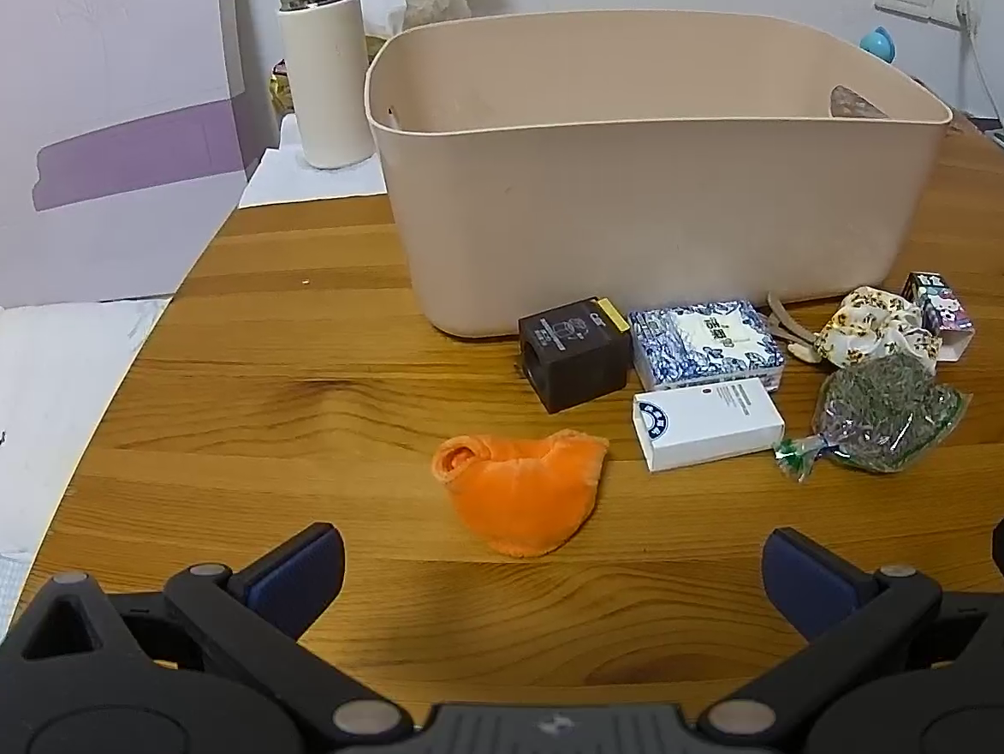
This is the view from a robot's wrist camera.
(1) Which one is the better candidate to be covered up by placing the other over it, the beige plastic bin @ (638, 161) or the white box @ (699, 424)?
Solution: the white box
(2) If an opening were sized for the beige plastic bin @ (638, 161) but the white box @ (699, 424) needed to pass through, would it be too narrow or too wide?
Solution: too wide
